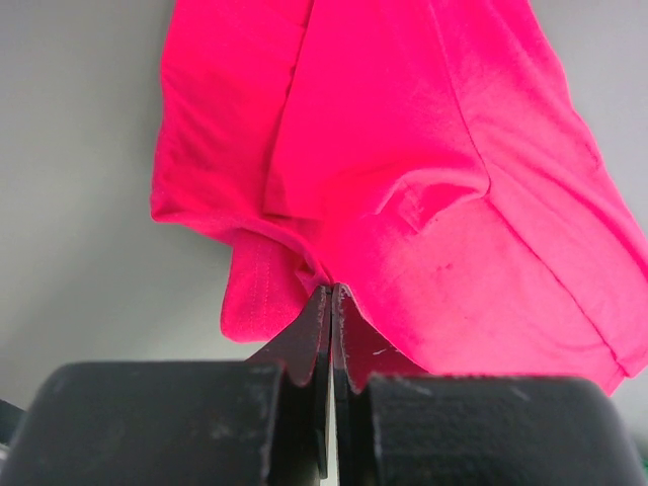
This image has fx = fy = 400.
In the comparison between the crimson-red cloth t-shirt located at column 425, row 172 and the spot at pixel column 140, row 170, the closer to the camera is the spot at pixel column 140, row 170.
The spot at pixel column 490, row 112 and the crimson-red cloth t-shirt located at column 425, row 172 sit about 8 centimetres from each other.
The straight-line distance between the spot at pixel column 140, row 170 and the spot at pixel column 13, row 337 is 12 centimetres.
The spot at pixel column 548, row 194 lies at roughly 34 centimetres from the camera.
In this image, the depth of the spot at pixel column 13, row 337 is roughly 22 centimetres.
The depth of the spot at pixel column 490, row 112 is 30 centimetres.
